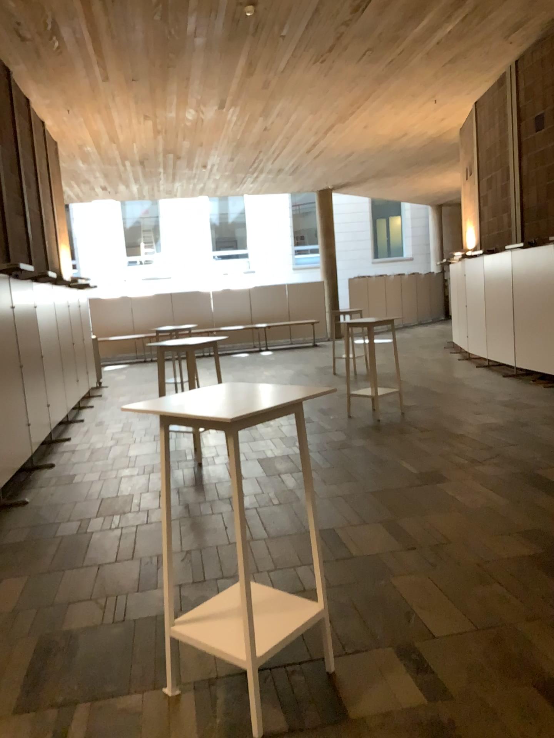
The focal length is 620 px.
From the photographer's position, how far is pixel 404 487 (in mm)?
4629

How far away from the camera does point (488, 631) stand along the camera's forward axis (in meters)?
2.73

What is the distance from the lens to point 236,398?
2.24 meters

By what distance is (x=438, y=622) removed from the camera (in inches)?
111

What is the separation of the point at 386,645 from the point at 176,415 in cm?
144

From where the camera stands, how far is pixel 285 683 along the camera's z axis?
2473mm

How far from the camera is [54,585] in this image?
3523 millimetres

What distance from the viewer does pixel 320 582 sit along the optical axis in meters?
2.87

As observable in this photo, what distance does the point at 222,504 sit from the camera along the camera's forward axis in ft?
15.4

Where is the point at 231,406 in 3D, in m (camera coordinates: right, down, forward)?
(-0.16, 0.16, 2.16)

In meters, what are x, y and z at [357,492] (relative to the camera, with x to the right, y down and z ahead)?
(0.61, 0.98, 4.59)

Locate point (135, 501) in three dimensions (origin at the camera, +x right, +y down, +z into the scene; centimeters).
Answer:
(-108, 109, 478)

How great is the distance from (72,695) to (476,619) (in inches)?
70.0

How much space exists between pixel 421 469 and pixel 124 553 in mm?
2395

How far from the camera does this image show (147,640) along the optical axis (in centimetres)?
288

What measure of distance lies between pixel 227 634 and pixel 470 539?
1900 mm
